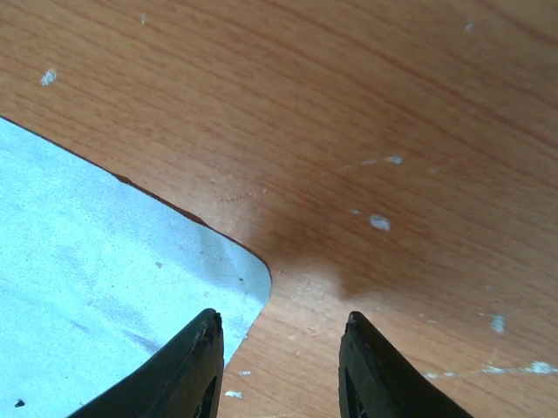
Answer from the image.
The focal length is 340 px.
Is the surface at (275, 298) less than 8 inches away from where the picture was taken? yes
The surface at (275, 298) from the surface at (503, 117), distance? 3.2 inches
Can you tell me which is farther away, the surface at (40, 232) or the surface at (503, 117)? the surface at (40, 232)
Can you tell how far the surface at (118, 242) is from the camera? 4.4 inches
